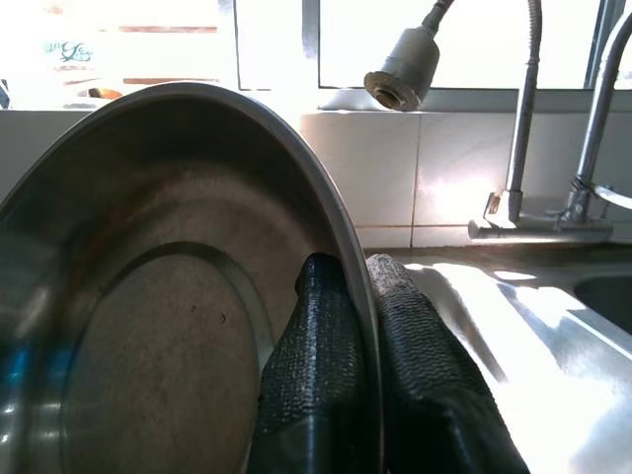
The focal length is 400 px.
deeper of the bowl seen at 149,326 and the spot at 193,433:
the bowl seen at 149,326
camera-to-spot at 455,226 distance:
58.1 cm
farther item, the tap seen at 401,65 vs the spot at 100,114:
the tap seen at 401,65
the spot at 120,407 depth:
14.5 cm
